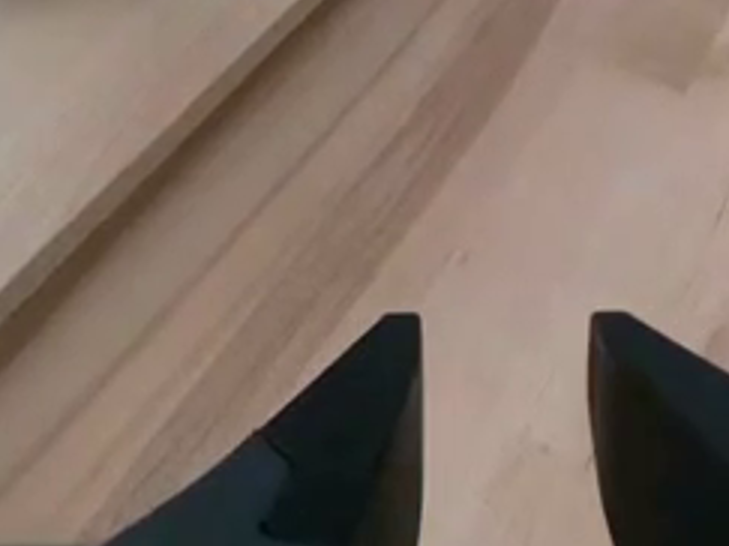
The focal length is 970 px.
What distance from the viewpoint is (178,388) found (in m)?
0.31

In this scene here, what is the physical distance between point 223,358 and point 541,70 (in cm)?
18.5

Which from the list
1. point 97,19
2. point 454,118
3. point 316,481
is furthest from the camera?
point 454,118

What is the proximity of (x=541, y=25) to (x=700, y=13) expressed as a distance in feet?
0.25

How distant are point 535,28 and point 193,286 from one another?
0.19m

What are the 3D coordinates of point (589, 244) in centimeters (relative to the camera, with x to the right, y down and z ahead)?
(8.2, -1.1, 35.0)

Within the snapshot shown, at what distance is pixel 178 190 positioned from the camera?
35.9 centimetres

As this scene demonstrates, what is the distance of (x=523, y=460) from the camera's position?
0.989 feet

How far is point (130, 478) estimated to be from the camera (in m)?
0.29

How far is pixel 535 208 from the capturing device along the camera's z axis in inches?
14.13

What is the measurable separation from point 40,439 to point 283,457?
248mm

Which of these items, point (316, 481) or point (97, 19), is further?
point (97, 19)

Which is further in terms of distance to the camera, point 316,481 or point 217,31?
point 217,31

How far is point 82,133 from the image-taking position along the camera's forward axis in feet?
1.02

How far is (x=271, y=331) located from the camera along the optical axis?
0.33 metres

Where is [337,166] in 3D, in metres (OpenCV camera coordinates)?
(-0.010, -0.041, 0.367)

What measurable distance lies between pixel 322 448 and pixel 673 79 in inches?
14.45

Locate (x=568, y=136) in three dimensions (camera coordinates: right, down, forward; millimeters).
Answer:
(82, -55, 381)

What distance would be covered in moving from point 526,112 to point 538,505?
16.5 cm

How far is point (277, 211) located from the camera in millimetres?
355

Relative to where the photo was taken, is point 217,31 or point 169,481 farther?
point 217,31

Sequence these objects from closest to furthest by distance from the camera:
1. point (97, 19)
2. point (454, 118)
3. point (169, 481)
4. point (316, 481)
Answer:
point (316, 481), point (169, 481), point (97, 19), point (454, 118)

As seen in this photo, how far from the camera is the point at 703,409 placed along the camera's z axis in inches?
3.08
